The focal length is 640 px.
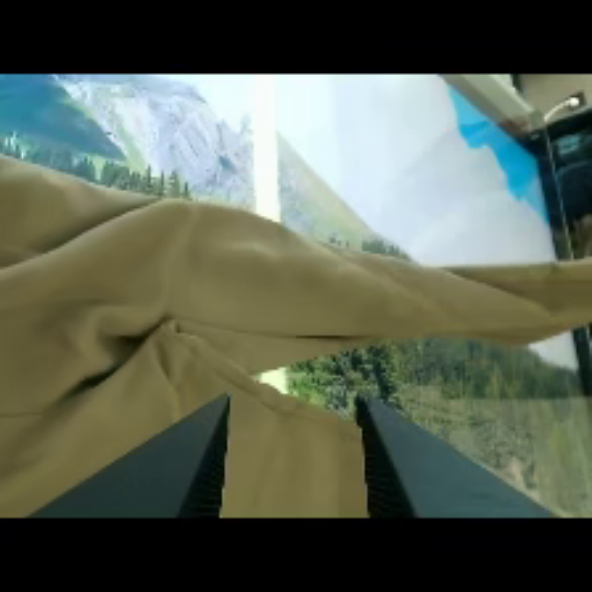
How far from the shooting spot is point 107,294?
15.93 inches

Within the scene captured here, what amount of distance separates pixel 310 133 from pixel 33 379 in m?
0.436

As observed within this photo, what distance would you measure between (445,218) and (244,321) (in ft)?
1.542

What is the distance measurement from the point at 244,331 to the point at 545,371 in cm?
62.6

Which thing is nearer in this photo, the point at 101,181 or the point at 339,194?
the point at 101,181

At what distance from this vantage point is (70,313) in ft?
1.271

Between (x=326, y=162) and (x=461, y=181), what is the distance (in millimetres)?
319

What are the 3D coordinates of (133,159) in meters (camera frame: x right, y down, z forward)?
(-0.113, -0.117, 0.505)

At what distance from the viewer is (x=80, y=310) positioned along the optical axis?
0.393 meters

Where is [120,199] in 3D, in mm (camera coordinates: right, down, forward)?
(-109, -76, 447)

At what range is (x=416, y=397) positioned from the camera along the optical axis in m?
0.676

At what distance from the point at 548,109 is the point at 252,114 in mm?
843

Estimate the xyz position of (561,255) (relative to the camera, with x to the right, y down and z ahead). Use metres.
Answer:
(0.514, -0.093, 1.142)

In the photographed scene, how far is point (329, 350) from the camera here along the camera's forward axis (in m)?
0.560

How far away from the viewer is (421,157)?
86.1 cm

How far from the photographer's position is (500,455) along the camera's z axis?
0.770m

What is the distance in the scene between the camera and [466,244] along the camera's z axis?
2.877 feet

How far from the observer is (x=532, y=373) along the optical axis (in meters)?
0.905

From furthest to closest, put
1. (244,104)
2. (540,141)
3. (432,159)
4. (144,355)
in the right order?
(540,141) > (432,159) > (244,104) > (144,355)

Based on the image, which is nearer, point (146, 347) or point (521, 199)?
point (146, 347)

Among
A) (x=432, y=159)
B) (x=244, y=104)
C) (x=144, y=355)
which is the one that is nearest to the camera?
(x=144, y=355)

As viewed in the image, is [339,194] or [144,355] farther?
[339,194]
